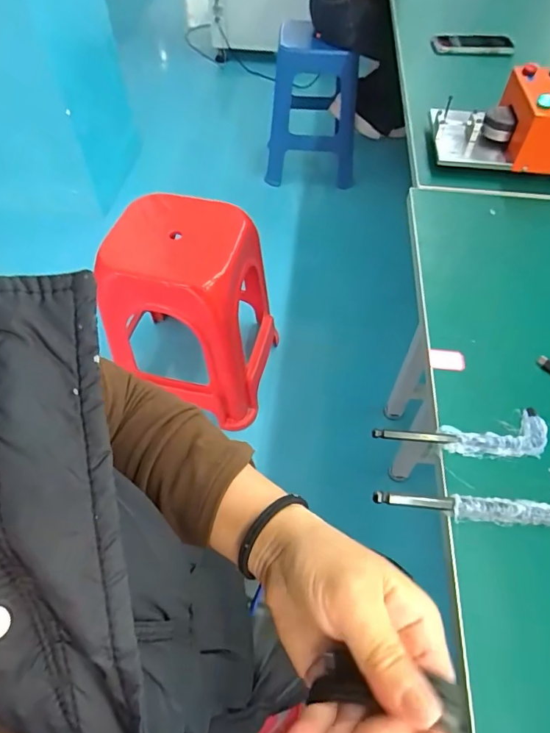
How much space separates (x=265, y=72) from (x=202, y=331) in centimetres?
204.8

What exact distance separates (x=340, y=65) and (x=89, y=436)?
6.044 ft

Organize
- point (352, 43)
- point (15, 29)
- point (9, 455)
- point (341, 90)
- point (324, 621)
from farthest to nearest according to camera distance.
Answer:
point (341, 90) > point (352, 43) > point (15, 29) > point (324, 621) > point (9, 455)

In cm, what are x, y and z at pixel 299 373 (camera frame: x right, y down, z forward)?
(12.7, 4.7, 225.2)

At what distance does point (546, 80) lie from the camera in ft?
2.18

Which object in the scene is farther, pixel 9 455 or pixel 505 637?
pixel 505 637

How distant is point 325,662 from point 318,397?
6.438 ft

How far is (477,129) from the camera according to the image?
2.167ft

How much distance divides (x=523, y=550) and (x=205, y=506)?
1.264ft

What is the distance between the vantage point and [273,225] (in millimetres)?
2072

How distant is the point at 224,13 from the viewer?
2.32 metres

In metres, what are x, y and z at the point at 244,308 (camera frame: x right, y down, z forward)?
(-0.097, -0.181, 1.445)

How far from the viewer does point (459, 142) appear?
2.231 feet

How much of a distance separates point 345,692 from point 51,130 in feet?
5.72

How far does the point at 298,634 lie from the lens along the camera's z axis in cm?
22.7

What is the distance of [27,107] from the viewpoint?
145.6 centimetres

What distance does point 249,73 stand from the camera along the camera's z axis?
2512mm

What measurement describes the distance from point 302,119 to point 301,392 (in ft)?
3.94

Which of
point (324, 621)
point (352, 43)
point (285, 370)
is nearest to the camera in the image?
point (324, 621)

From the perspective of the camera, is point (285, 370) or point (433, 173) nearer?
point (433, 173)

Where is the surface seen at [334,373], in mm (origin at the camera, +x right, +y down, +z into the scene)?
(290, 45, 2157)

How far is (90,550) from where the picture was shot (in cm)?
12.5

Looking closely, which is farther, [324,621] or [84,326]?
[324,621]
